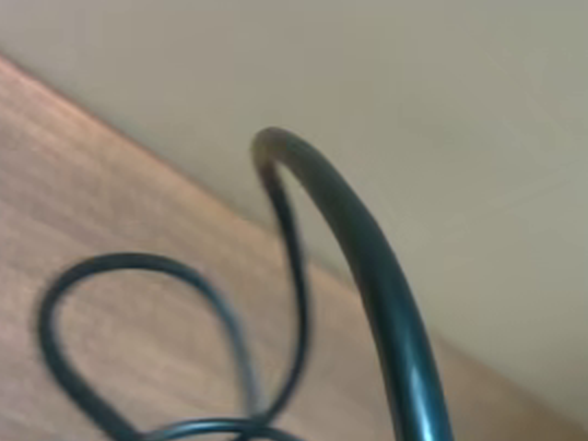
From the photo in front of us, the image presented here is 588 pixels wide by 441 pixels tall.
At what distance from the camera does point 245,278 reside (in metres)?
0.57

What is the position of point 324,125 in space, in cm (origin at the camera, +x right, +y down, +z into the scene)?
(2.3, -6.7, 51.1)

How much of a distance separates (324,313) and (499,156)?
0.21 m

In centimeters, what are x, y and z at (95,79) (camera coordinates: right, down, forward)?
(-13.2, -9.6, 53.2)

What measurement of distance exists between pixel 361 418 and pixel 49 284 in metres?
0.26

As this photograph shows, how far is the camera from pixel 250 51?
1.570 feet

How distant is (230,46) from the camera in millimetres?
481

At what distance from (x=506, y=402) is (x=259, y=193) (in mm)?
336

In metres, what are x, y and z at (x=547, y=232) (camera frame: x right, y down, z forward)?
(0.198, 0.008, 0.533)

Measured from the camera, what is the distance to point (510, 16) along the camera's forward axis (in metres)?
0.41

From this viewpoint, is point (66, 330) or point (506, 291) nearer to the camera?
point (66, 330)

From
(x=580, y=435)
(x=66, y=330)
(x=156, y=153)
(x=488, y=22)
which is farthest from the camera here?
(x=580, y=435)

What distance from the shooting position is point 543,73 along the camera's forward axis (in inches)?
16.91

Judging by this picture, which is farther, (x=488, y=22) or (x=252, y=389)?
(x=252, y=389)

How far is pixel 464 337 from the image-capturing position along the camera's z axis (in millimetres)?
670

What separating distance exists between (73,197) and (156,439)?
0.17m

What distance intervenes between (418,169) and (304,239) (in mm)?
137

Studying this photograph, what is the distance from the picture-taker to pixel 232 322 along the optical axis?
54.7 cm

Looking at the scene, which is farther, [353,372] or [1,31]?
[353,372]

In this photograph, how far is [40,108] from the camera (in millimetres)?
533

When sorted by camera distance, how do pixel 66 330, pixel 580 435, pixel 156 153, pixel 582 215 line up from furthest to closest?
pixel 580 435
pixel 156 153
pixel 582 215
pixel 66 330

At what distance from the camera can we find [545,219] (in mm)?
524

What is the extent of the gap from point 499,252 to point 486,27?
21.1 cm
